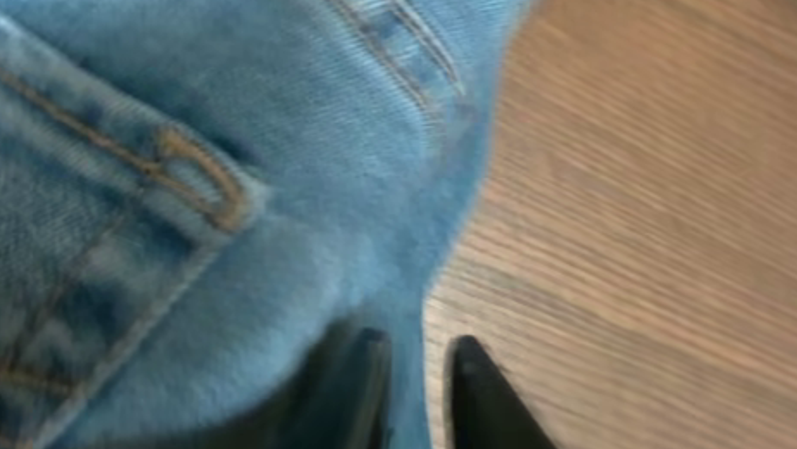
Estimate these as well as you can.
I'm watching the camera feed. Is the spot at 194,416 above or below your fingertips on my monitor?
below
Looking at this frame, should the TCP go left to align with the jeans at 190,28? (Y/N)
Y
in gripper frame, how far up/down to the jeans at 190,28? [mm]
41 mm up
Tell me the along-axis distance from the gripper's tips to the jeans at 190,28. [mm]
66 mm
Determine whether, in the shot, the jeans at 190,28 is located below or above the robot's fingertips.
above
